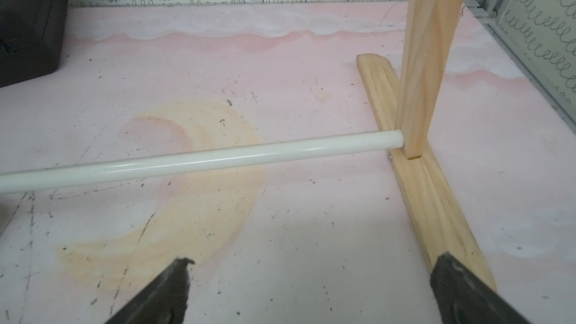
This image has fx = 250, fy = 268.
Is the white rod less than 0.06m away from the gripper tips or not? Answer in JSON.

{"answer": false}

